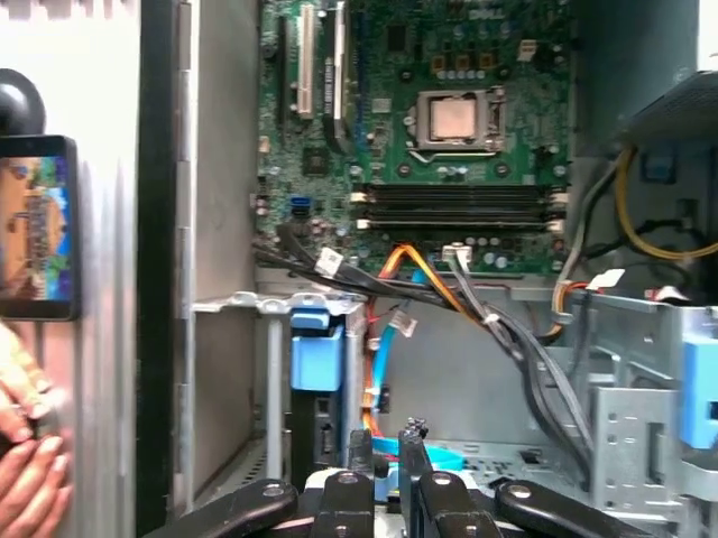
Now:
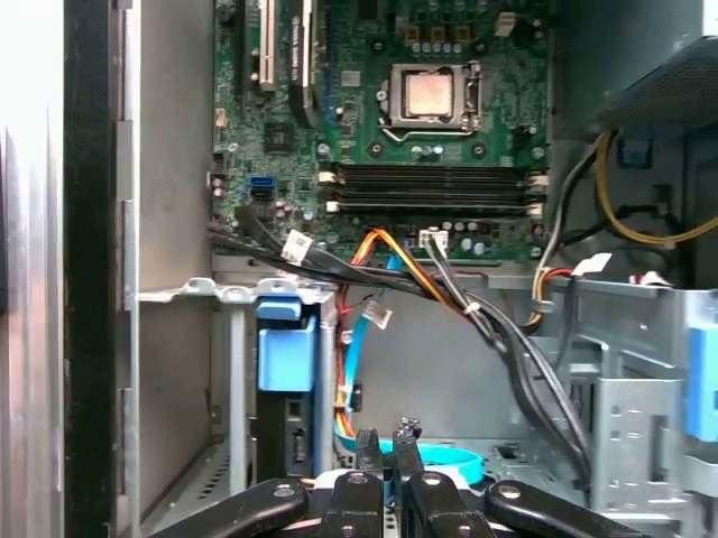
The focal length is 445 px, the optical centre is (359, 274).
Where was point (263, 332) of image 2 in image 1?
[296, 339]
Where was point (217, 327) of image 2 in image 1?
[259, 333]
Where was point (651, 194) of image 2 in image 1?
[676, 208]
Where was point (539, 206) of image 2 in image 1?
[558, 223]
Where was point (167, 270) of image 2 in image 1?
[217, 281]
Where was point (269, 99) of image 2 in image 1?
[307, 126]
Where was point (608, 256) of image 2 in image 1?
[621, 271]
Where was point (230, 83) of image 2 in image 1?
[272, 113]
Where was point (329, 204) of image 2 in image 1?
[360, 222]
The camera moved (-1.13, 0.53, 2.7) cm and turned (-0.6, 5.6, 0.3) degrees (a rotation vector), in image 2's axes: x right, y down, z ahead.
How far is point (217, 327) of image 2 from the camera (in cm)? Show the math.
Same point in image 1: (259, 333)
Lens distortion: small
With the camera's turn undone = (259, 333) rotated by (0.6, -5.6, -0.3) degrees = (213, 330)
Shift in x = 213 − 217 = -4 px, too small to triangulate
Depth ≈ 34.2 cm
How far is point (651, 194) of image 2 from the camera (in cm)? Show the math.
Same point in image 1: (676, 208)
Lens distortion: small
With the camera's turn undone = (676, 208) rotated by (0.6, -5.6, -0.3) degrees = (615, 206)
Shift in x = 615 − 651 = -36 px
Pixels from centre = 615 − 359 = 256 px
Depth = (focal length × move right − pixels from centre × move ahead) ÷ shift = (445 × (-1.13) − 256 × 2.7) ÷ (-36) = (-502.85 − 691.2) ÷ (-36) = -1194.05 ÷ (-36) = 33.2 cm
